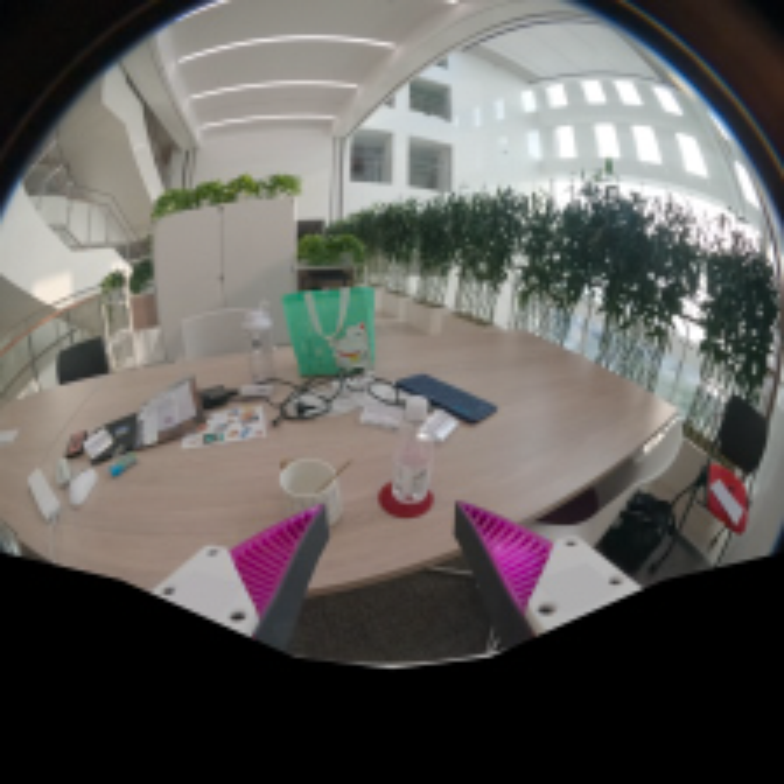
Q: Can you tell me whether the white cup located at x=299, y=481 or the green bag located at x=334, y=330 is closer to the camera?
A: Between the white cup located at x=299, y=481 and the green bag located at x=334, y=330, the lens is nearest to the white cup.
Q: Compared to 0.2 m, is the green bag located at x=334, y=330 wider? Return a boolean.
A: true
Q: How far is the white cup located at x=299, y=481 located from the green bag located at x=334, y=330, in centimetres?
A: The vector from the white cup located at x=299, y=481 to the green bag located at x=334, y=330 has a length of 52.2 cm.
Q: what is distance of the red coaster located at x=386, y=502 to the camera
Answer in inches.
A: Seen from the camera, the red coaster located at x=386, y=502 lies at a depth of 18.4 in.
